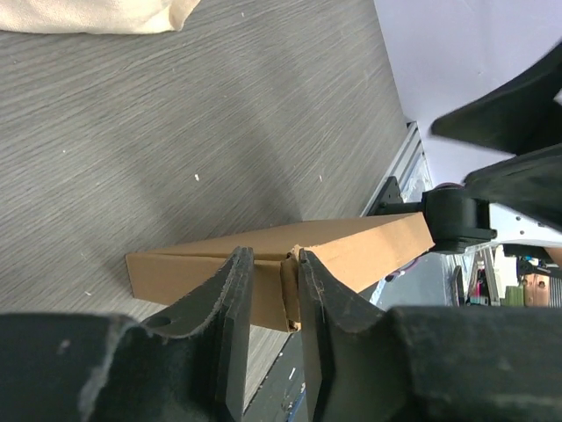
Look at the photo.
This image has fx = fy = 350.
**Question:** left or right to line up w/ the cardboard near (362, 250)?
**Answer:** right

